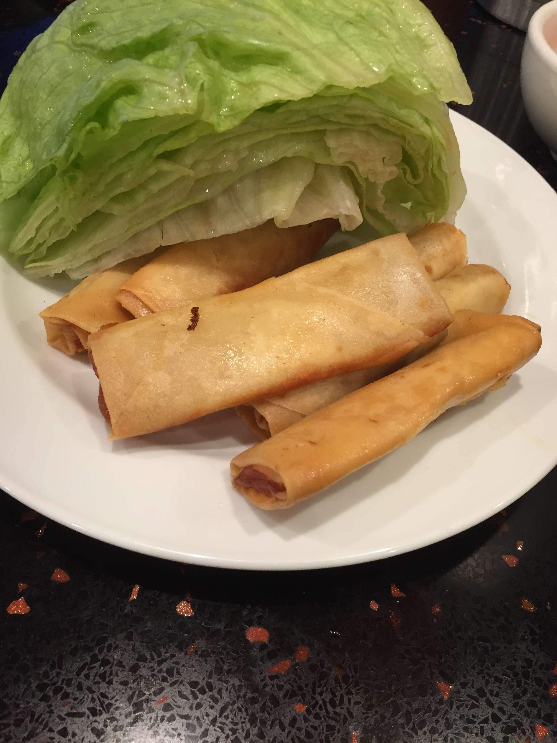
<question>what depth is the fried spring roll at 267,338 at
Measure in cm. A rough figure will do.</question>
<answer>approximately 24 cm</answer>
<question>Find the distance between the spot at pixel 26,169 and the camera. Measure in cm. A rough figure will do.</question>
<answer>approximately 25 cm</answer>
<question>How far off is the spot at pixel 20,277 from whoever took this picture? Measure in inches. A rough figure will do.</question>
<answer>approximately 11 in</answer>
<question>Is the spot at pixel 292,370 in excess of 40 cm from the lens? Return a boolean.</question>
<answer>false</answer>
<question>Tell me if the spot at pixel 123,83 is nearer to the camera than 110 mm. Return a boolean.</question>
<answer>false</answer>
